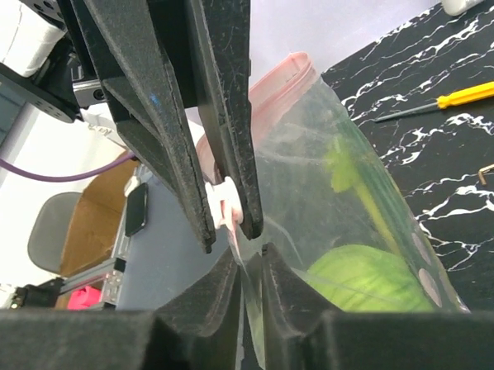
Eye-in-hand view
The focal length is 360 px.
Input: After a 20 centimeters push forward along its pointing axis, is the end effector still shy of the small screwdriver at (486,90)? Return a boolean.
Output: True
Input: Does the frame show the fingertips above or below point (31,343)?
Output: Above
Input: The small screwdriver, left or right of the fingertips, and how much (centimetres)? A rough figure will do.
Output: right: 29
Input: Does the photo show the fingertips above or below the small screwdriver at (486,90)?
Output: Below
